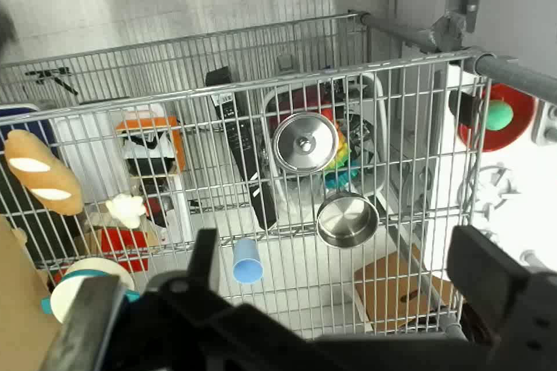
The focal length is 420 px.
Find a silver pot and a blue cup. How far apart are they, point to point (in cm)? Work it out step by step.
Silver pot: pixel (348, 217), depth ≈ 67.1 cm
Blue cup: pixel (247, 261), depth ≈ 65.3 cm
Offset across the image ≈ 17.2 cm
Depth offset = 67.1 - 65.3 = 1.8 cm
Straight-line distance = √(offset across the image² + depth offset²) = √(17.2² + 1.8²) = 17.3 cm
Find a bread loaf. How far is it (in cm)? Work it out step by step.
Location: (43, 173)
Edge pixels: (7, 137), (81, 213)
Size in pixels = √((81 - 7)² + (213 - 137)²) = 106 px
Real size ≈ 14.2 cm
Distance = focal length × real size / size in pixels = 420 × 14.2 / 106 = 56.3 cm
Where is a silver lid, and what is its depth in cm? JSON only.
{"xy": [305, 141], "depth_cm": 61.5}
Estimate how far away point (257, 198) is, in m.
1.17
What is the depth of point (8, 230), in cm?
68.2
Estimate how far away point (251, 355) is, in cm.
8.2
